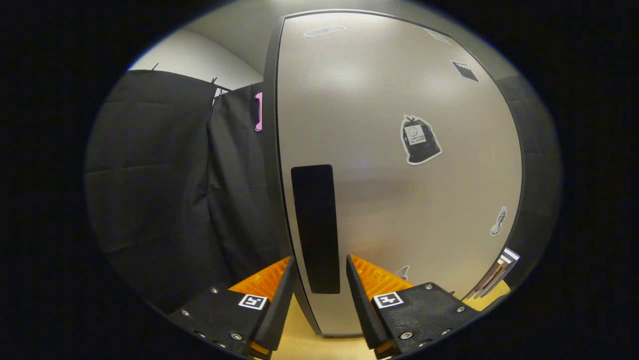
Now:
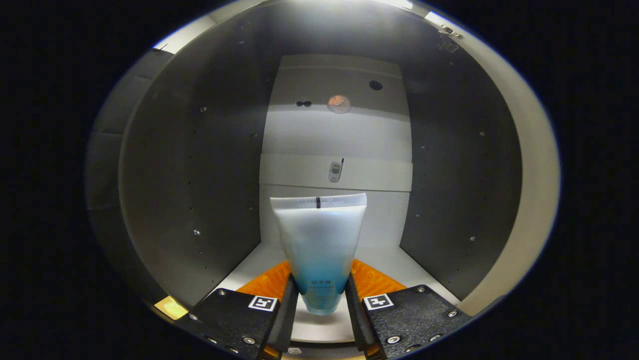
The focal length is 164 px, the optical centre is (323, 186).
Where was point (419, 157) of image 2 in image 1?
hidden
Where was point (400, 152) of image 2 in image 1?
hidden
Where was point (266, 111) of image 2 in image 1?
hidden
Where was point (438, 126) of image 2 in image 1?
hidden
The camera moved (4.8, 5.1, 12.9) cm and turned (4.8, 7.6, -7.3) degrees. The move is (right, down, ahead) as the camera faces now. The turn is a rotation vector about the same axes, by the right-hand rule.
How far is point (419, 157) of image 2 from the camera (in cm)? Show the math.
Same point in image 1: hidden, so can't triangulate
Depth: about 30.4 cm
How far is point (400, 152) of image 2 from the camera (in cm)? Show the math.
Same point in image 1: hidden, so can't triangulate
Depth: about 33.2 cm
